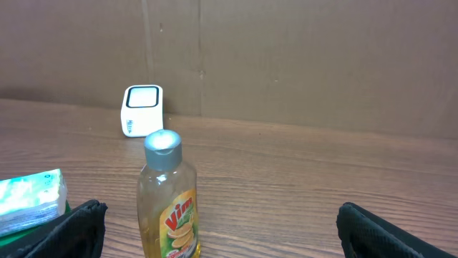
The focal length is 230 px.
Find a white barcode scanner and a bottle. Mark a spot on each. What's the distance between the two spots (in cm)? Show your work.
White barcode scanner: at (142, 102), depth ≈ 53.5 cm
Bottle: at (166, 186), depth ≈ 19.7 cm
Offset in the image plane ≈ 18.0 cm
Depth offset = 53.5 - 19.7 = 33.8 cm
Total distance = √(offset in the image plane² + depth offset²) = √(18.0² + 33.8²) = 38.3 cm
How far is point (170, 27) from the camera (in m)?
0.569
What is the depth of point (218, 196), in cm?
36.5
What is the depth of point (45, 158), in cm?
44.2
